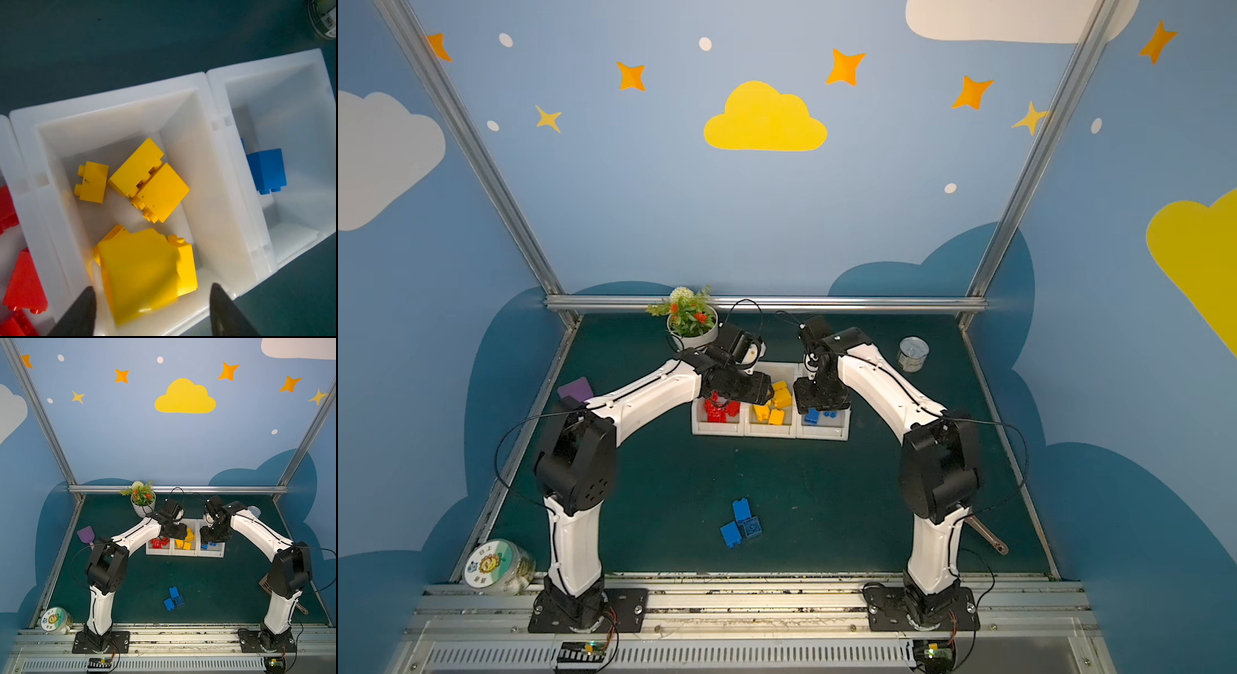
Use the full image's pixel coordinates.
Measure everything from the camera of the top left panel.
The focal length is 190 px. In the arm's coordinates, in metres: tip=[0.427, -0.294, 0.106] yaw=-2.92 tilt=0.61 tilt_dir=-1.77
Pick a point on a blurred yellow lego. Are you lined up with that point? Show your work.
Blurred yellow lego: at (139, 273)
Spot straight below the gripper: (136, 271)
Offset right in the picture ≈ 0.002 m
Offset up in the picture ≈ -0.001 m
Picture right, in the arm's axes = (cos(yaw), sin(yaw)) = (cos(-2.92), sin(-2.92)) = (-0.976, -0.220)
Picture up, in the arm's axes = (-sin(yaw), cos(yaw)) = (0.220, -0.976)
Move = offset right × picture right + offset up × picture up = 0.002 × (-0.976, -0.220) + (-0.001) × (0.220, -0.976) = (-0.002, 0.001) m
Goal = tip + move = (0.427, -0.294) + (-0.002, 0.001) = (0.425, -0.293) m
Length of the move = √((-0.002)² + 0.001²) = 0.002 m
Lined up (within 0.02 m)? 0.002 < 0.02, so yes
